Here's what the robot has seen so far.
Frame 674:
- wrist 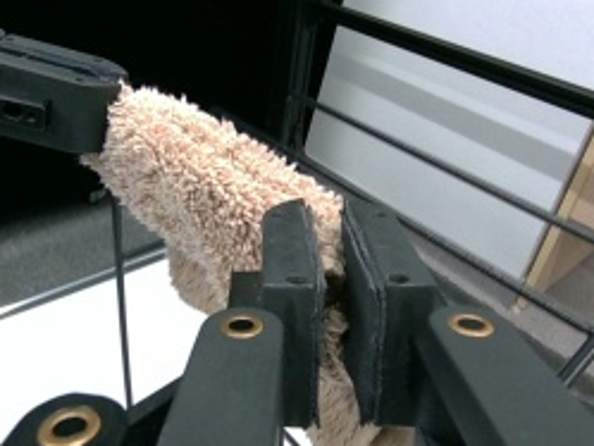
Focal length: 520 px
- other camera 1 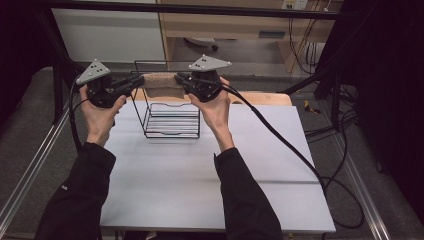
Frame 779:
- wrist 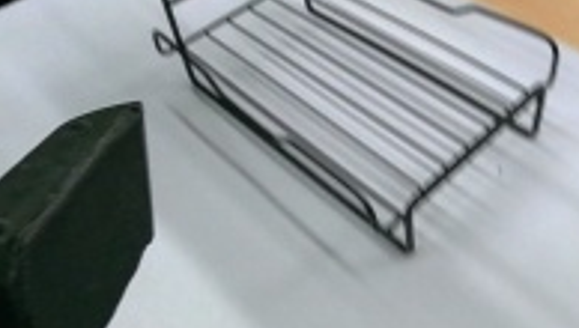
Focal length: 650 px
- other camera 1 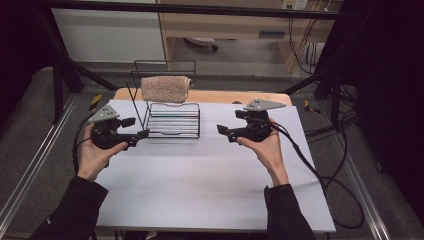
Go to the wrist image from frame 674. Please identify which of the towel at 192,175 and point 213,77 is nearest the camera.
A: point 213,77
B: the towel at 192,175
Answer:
B
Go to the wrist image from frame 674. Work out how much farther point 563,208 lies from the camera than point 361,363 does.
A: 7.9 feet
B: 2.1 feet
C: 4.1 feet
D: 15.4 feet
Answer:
C
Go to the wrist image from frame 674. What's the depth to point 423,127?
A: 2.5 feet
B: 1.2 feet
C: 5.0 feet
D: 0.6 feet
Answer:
C
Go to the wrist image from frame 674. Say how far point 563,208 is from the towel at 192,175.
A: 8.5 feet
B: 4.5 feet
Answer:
B
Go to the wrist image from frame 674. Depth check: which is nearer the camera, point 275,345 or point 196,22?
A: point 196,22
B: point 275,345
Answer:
B
